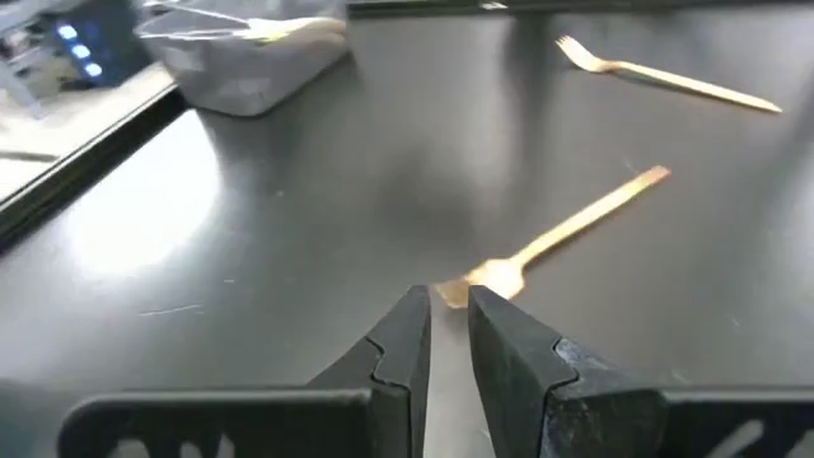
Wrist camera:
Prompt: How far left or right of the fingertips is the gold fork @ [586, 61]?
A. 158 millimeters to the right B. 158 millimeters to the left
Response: A. 158 millimeters to the right

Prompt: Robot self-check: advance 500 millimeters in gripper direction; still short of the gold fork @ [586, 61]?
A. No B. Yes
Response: A. No

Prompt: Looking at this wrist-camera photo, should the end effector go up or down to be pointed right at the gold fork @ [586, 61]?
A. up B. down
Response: A. up

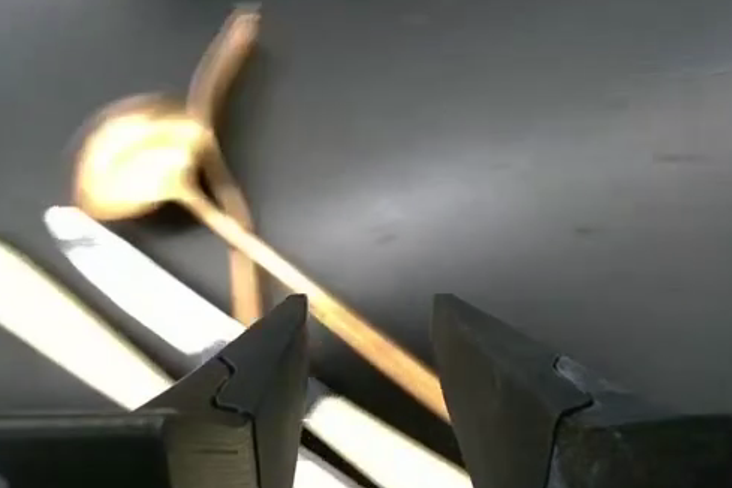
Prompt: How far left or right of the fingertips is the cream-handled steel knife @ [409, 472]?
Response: 12 millimeters to the right

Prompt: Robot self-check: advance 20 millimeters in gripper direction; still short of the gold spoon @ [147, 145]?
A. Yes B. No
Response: A. Yes

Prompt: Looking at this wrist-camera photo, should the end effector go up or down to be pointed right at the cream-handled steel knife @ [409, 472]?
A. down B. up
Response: A. down

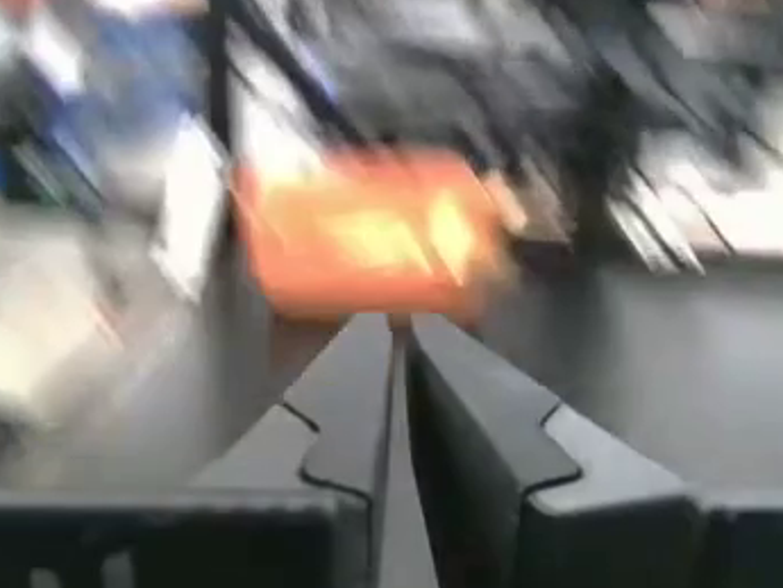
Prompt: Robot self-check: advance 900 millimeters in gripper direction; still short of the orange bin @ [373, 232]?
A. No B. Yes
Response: A. No

